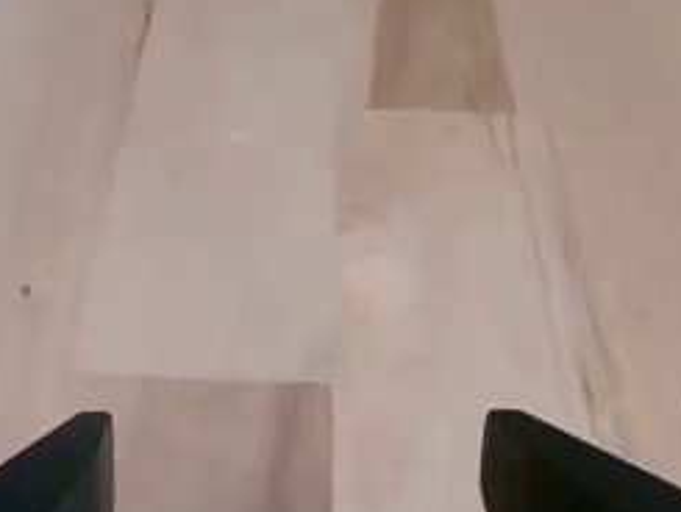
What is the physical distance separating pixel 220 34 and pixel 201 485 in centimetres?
11.9

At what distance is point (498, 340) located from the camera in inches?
6.01

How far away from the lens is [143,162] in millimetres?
181

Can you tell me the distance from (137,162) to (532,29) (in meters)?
0.098

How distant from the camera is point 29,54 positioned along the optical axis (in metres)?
0.207

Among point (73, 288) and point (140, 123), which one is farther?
point (140, 123)

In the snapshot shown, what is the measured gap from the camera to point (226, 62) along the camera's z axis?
0.674 ft

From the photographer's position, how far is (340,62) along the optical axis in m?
0.206

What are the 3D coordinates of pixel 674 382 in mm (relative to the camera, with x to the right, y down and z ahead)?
(52, 20, 148)

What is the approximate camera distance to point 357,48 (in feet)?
0.691

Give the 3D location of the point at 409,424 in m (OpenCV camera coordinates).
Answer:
(0.010, 0.026, 0.141)

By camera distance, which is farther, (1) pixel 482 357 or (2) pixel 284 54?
(2) pixel 284 54

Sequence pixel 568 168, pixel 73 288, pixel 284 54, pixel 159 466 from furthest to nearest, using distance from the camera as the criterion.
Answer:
pixel 284 54 > pixel 568 168 > pixel 73 288 > pixel 159 466

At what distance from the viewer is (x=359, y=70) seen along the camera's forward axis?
0.205 meters

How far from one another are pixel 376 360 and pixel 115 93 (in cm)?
9.1

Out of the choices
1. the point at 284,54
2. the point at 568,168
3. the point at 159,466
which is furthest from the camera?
the point at 284,54

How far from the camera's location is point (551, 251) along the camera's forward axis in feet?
0.548

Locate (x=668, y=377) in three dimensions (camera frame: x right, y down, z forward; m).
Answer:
(0.051, 0.019, 0.149)

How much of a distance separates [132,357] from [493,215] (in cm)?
7.2

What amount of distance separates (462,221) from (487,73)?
4.7 cm

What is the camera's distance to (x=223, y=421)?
13.9 centimetres

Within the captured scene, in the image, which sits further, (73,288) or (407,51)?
(407,51)

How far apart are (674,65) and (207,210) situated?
0.109 metres
